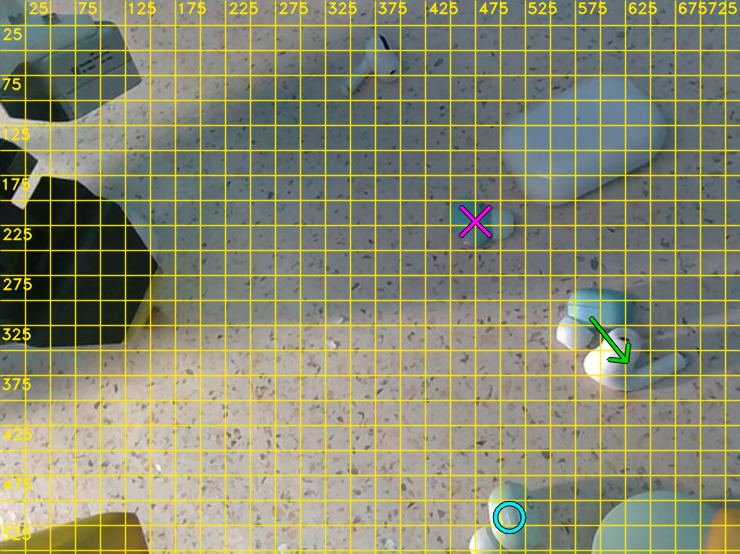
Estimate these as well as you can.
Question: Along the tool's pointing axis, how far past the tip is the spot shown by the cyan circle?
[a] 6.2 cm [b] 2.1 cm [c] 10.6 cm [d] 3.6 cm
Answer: a

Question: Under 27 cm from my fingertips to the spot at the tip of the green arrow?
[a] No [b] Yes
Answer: b

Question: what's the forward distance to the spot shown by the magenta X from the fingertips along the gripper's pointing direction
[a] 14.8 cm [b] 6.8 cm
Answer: a

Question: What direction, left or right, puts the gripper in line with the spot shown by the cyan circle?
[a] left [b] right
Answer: b

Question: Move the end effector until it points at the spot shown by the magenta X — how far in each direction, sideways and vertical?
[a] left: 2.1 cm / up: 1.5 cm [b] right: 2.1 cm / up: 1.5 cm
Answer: b

